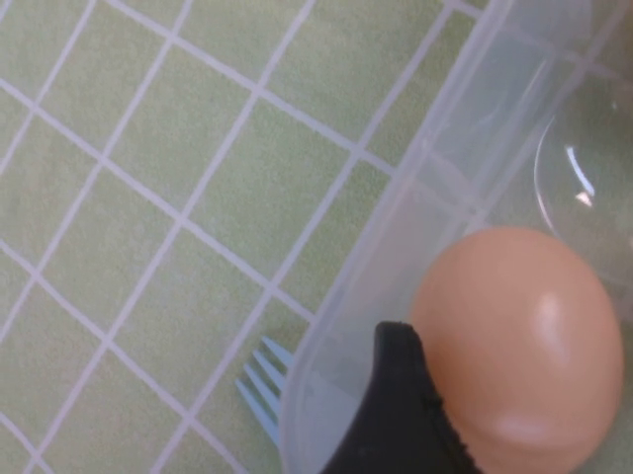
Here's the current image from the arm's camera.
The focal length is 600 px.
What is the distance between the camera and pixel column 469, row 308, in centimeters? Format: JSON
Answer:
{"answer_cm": 12.2}
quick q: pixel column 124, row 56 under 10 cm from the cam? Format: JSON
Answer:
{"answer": false}
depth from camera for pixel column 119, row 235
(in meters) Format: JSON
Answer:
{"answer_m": 0.198}
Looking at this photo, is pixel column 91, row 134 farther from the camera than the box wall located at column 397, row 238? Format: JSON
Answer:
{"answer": true}
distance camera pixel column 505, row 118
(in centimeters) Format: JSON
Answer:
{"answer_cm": 15.5}
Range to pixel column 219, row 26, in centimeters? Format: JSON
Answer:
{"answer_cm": 19.2}
